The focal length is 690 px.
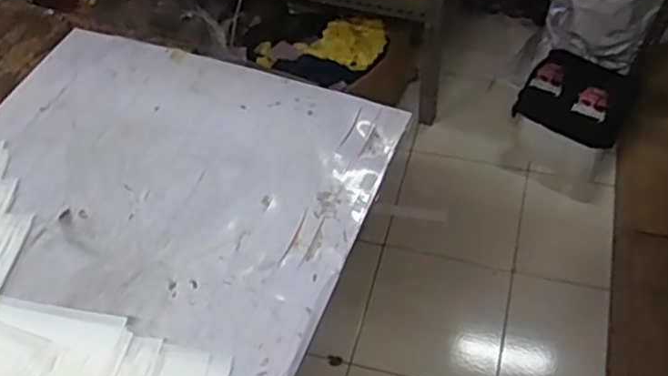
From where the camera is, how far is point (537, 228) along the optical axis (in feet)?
5.54

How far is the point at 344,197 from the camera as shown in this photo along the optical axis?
712mm

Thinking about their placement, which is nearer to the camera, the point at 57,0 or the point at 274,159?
the point at 274,159

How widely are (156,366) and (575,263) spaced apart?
1263 mm

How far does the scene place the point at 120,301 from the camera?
2.107 feet

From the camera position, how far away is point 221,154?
2.481 feet

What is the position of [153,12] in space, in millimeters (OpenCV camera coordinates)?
(-509, -496, 1958)

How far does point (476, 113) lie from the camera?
1868mm

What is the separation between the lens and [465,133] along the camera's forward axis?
1.83 metres

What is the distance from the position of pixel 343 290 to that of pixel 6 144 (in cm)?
92.0

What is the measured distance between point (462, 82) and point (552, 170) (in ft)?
1.32

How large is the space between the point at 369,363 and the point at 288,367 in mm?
898

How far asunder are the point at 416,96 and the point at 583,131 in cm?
48.8

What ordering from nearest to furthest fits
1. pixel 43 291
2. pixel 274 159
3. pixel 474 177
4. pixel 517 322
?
pixel 43 291
pixel 274 159
pixel 517 322
pixel 474 177

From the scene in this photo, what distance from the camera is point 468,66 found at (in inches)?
81.06

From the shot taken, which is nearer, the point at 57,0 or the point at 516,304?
the point at 57,0

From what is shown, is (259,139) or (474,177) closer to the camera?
(259,139)

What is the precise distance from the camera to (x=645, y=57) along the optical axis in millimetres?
1834

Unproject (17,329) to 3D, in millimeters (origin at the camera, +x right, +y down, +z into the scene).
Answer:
(-282, 126, 629)

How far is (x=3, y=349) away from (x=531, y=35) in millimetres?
1833

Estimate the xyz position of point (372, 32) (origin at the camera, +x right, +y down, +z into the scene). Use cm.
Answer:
(10.7, -42.9, 189.6)

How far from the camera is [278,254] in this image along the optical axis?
672 millimetres

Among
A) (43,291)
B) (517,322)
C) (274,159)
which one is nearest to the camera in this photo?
(43,291)
